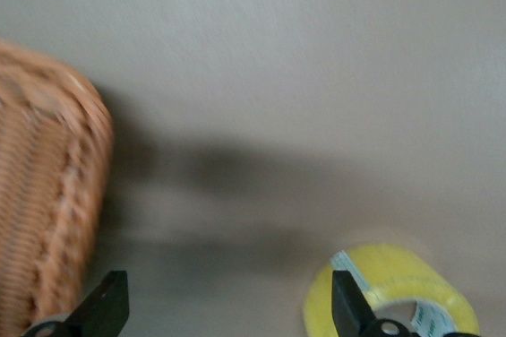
Operator: If you push the tape at [391, 277] sideways from its left side, as seen from the camera, does it move toward the gripper or away from the gripper?
[1] toward the gripper
[2] away from the gripper
Robot: [2] away from the gripper
Operator: Suppose the tape at [391, 277] moved straight down the image without any sideways drift. Would it end up in the right half of the frame?
[1] yes
[2] no
Robot: [1] yes
